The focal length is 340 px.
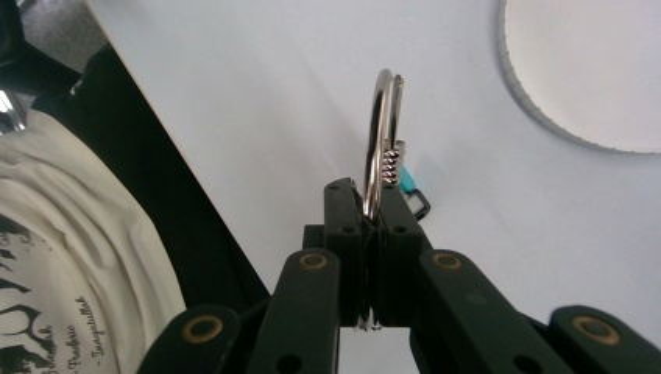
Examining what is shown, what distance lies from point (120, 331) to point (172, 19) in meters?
0.309

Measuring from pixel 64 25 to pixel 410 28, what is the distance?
50.07 inches

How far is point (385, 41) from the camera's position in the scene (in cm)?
23.8

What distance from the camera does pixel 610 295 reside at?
226 mm

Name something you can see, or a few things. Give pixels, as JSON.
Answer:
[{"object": "metal ring", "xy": [382, 141]}]

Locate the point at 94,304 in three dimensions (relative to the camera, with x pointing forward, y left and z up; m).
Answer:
(0.347, 0.243, -0.122)

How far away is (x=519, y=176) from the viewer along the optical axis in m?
0.230

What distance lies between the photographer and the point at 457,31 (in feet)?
0.746

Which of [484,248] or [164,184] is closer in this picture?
[484,248]

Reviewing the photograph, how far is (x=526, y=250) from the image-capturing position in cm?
23.5

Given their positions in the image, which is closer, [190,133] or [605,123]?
[605,123]

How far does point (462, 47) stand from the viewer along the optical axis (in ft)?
0.748

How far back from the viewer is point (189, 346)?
0.051m

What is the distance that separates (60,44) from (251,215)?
1215 mm

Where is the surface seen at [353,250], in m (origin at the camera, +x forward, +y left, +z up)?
(0.080, -0.005, -0.015)

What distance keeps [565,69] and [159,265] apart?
1.337ft

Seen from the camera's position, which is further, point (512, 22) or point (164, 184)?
point (164, 184)

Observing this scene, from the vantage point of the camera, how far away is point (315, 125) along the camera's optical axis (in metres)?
0.257
